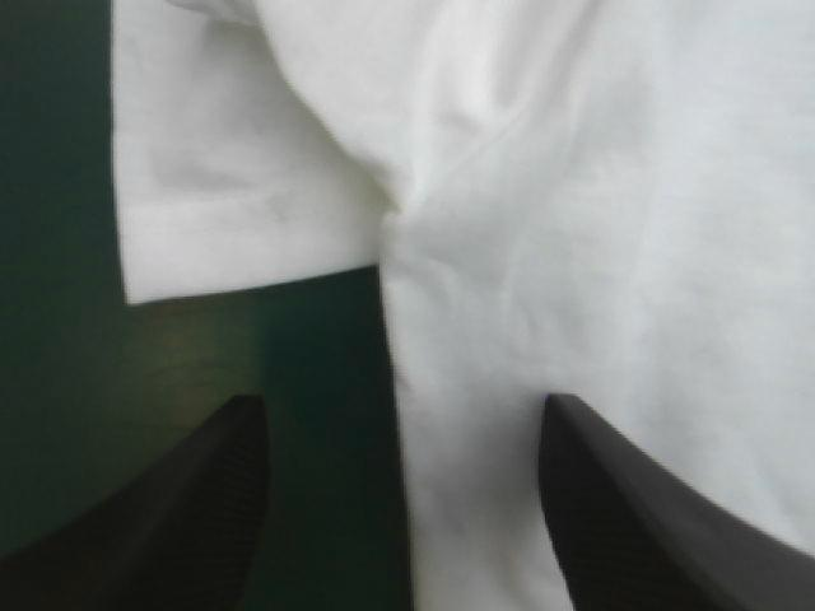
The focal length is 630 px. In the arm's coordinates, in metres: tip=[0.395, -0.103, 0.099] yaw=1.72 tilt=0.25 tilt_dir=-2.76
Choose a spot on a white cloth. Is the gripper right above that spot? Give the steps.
White cloth: at (238, 196)
Spot straight below the gripper: (411, 433)
Error right in the image ≈ -0.033 m
Error up in the image ≈ 0.047 m
Image right, in the arm's axes = (cos(yaw), sin(yaw)) = (cos(1.72), sin(1.72)) = (-0.149, 0.989)
Image up, in the arm's axes = (-sin(yaw), cos(yaw)) = (-0.989, -0.149)
Move = error right × image right + error up × image up = -0.033 × (-0.149, 0.989) + 0.047 × (-0.989, -0.149) = (-0.042, -0.040) m
Target = tip + move = (0.395, -0.103) + (-0.042, -0.040) = (0.353, -0.143) m
Distance to move = √((-0.042)² + (-0.040)²) = 0.058 m
Lined up (within 0.02 m)? 0.058 ≥ 0.02, so no
